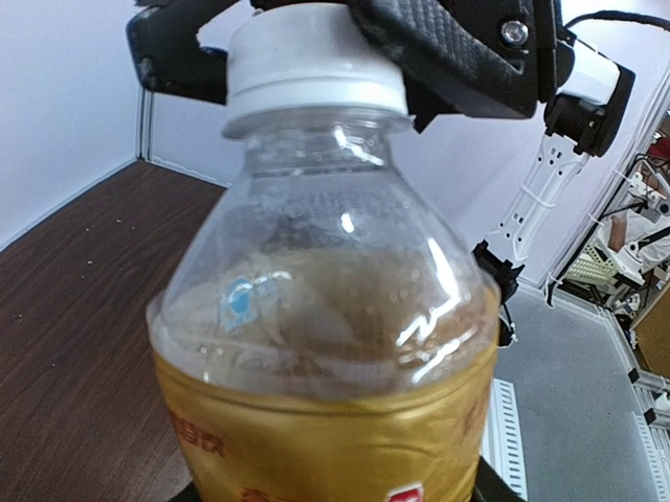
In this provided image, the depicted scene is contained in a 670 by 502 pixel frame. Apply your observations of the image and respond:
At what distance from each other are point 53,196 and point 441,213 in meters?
0.778

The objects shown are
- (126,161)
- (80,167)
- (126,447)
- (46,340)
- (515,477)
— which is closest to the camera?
(126,447)

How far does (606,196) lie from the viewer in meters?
0.587

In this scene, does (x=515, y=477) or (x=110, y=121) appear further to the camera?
(x=110, y=121)

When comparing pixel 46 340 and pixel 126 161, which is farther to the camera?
pixel 126 161

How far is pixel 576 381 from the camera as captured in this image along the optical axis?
53.2 centimetres

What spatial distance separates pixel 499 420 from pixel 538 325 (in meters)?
0.287

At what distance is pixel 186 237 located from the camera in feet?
1.774

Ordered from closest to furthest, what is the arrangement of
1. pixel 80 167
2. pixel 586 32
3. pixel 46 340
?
pixel 46 340
pixel 586 32
pixel 80 167

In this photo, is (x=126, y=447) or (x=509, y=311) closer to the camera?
(x=126, y=447)

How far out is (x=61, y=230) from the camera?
454 mm

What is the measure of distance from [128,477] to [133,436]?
1.76 inches

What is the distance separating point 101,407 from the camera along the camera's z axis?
0.290m

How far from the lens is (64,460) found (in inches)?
9.02

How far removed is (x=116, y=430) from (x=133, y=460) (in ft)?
0.124

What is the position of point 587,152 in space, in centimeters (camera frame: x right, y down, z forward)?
(30.1, -13.5, 35.0)

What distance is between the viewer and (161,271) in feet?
1.534

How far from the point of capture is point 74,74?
0.435m

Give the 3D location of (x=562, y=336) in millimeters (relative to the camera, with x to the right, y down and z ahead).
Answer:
(458, 156, 631)

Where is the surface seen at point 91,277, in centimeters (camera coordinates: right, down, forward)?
(-35.7, 2.3, 41.1)

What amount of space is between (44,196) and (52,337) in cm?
31.6

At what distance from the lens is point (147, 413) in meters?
0.306

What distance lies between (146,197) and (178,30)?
2.125 ft
